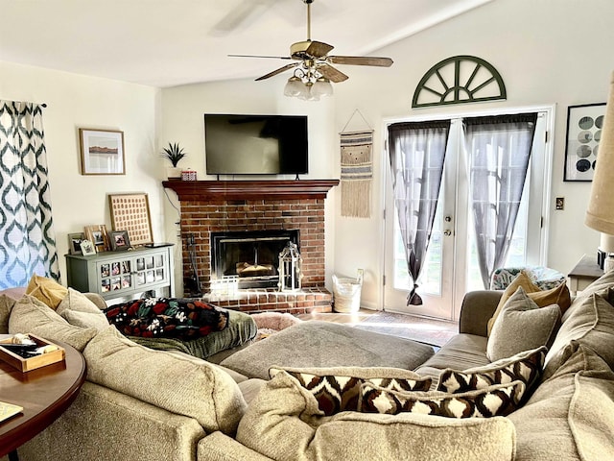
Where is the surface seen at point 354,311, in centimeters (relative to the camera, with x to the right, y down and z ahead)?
(51, 88, 503)

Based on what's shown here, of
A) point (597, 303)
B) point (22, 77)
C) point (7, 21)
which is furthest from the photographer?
point (22, 77)

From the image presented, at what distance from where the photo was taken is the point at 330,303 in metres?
5.06

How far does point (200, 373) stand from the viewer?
132cm

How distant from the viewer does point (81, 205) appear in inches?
168

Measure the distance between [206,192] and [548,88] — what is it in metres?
3.32

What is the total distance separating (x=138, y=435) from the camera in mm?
1333

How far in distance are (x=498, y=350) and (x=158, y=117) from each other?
13.3 ft

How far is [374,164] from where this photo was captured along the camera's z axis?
4.91m

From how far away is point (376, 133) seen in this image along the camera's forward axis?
4867mm

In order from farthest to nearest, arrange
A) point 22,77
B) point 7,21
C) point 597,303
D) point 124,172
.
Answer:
1. point 124,172
2. point 22,77
3. point 7,21
4. point 597,303

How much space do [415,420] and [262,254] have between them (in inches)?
167

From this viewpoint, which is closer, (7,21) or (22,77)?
(7,21)

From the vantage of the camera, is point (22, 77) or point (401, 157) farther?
point (401, 157)

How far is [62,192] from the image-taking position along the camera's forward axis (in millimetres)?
4129

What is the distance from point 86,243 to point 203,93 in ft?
6.42

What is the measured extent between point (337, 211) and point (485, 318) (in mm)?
2609

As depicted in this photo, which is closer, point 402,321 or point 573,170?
point 573,170

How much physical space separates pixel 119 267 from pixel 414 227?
9.43 feet

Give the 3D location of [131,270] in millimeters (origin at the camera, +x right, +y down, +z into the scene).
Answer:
(-1643, 374, 4359)

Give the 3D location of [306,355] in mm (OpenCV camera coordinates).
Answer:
(-3, 676, 2510)

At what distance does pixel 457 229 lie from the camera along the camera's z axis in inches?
177

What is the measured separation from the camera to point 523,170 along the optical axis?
160 inches
